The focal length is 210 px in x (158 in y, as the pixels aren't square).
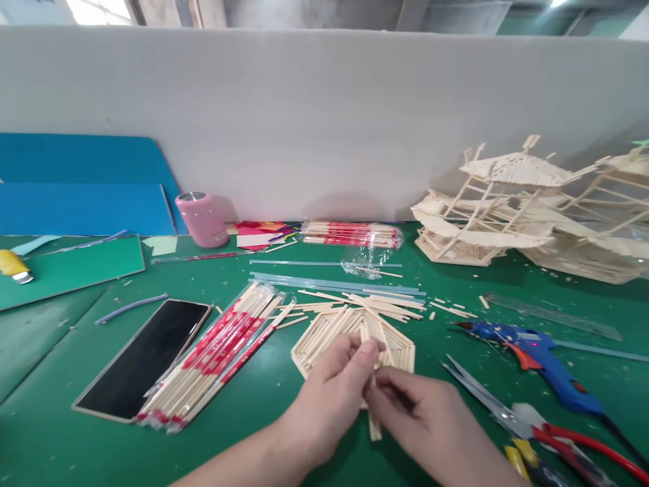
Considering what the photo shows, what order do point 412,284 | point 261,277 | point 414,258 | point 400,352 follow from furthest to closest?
point 414,258
point 412,284
point 261,277
point 400,352

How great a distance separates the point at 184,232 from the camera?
0.46 metres

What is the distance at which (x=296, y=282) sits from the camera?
375mm

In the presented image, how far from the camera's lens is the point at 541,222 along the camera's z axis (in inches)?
16.83

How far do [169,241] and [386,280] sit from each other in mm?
469

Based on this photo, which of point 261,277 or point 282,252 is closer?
point 261,277

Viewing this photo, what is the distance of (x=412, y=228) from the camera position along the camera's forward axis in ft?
1.95

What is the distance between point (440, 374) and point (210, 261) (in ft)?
1.37

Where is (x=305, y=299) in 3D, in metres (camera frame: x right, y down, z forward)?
(-0.033, 0.124, 0.352)

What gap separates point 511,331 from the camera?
12.77 inches

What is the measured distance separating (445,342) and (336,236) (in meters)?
0.30

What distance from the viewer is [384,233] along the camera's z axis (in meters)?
0.50

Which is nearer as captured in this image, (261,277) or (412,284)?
(261,277)

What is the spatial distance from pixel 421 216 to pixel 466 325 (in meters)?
0.25

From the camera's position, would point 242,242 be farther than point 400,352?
Yes

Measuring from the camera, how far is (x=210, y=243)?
1.369ft

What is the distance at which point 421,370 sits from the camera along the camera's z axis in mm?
281

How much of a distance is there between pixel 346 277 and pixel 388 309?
9.5cm

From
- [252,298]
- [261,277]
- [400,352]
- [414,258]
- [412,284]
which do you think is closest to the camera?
[400,352]

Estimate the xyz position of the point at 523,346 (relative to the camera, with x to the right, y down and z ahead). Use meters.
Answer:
(0.256, 0.177, 0.312)

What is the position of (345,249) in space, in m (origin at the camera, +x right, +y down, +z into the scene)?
(0.041, 0.018, 0.457)

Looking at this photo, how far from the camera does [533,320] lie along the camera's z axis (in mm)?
377

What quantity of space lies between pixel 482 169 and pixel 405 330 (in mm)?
345
